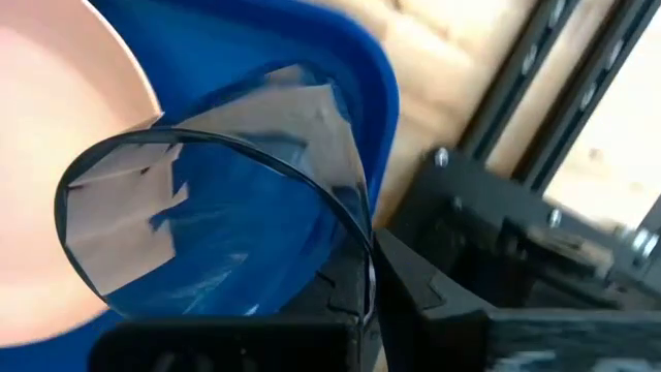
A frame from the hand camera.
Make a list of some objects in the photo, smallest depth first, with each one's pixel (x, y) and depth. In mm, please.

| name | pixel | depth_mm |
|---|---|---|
| pink plate | [69, 83] | 222 |
| black metal rail | [547, 20] | 226 |
| blue plastic tray | [188, 50] | 226 |
| black metal rail | [627, 20] | 228 |

